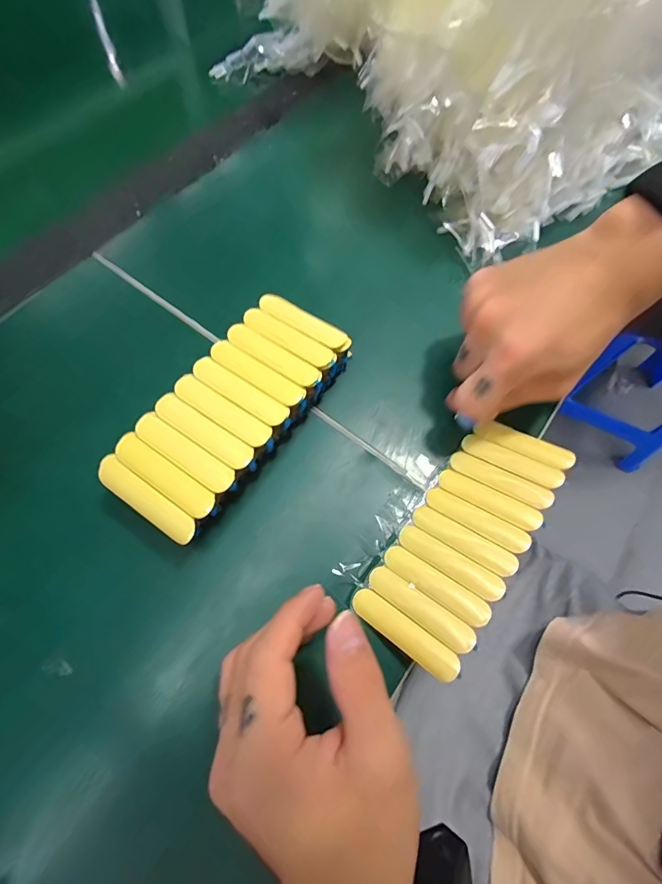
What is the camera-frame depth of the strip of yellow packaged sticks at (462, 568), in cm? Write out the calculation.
Opposite edges: (525, 433), (402, 652)
True size across the view ≈ 14.9 cm
Apparent size = √((525 − 402)² + (652 − 433)²) = 251 px
Focal length ≈ 410 px
Depth = focal length × true size ÷ apparent size = 410 × 14.9 ÷ 251 = 24.3 cm
